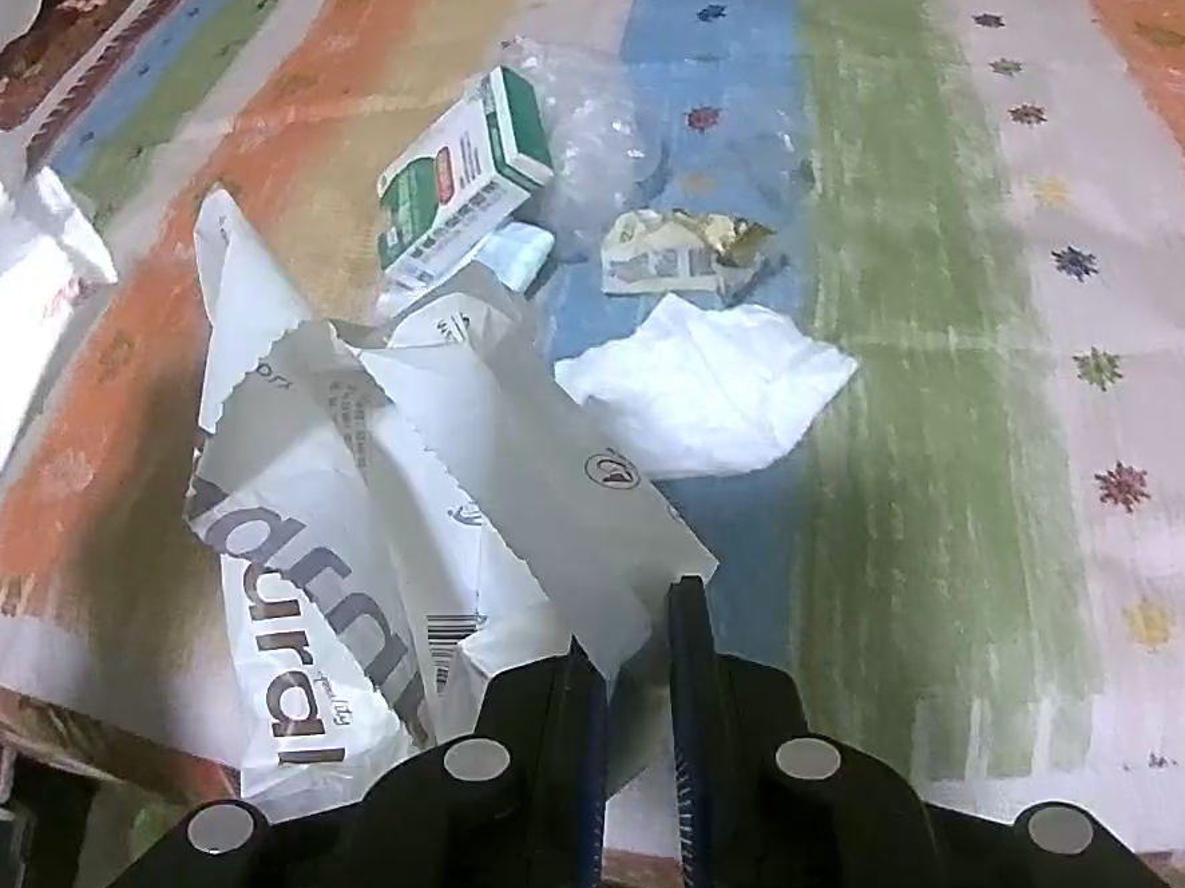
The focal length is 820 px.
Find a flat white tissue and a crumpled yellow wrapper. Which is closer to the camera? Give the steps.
Flat white tissue: at (710, 396), depth ≈ 32.2 cm
Crumpled yellow wrapper: at (677, 242), depth ≈ 35.6 cm
Depths: 32.2 < 35.6
Closer to the camera: flat white tissue
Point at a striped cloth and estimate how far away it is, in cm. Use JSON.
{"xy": [1178, 229], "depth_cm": 34.5}
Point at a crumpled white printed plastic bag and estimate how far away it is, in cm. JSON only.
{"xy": [376, 523], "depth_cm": 11.2}
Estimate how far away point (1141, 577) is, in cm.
25.5
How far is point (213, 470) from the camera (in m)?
0.11
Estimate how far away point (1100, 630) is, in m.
0.25
